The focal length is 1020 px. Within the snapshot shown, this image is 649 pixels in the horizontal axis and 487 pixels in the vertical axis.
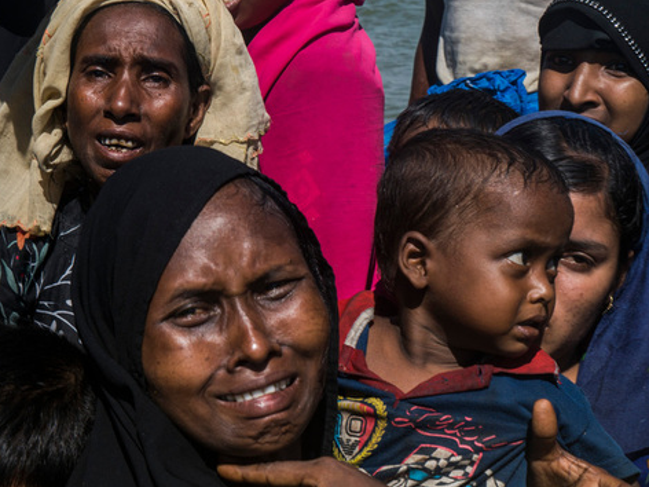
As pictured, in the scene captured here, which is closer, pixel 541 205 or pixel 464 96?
pixel 541 205

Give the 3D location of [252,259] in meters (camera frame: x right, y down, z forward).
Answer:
(-0.13, 0.03, 1.90)

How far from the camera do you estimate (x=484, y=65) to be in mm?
4972

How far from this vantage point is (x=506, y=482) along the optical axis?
226cm

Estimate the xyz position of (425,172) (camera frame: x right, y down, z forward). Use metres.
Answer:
(0.25, -0.17, 2.47)

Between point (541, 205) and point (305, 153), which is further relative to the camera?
point (305, 153)

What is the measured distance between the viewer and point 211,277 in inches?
73.8

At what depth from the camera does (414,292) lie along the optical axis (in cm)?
246

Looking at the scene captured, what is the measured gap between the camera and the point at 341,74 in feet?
11.5

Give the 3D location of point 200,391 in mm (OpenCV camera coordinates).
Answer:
(-229, 272, 1870)

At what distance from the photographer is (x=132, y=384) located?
6.26 ft

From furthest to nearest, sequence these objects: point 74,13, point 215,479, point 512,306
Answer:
point 74,13 → point 512,306 → point 215,479

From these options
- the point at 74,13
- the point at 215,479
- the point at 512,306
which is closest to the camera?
the point at 215,479

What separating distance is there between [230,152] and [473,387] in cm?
105

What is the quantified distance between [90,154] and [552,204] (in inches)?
47.1

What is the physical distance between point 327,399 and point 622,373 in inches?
37.1

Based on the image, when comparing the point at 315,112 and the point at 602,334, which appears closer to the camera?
the point at 602,334

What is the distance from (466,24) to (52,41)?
2662mm

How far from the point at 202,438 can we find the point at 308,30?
1.99 metres

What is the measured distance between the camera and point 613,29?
3.50 m

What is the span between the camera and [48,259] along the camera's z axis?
2728 mm

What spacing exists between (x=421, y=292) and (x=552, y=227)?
0.35 meters

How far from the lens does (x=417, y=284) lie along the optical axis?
2.43 meters
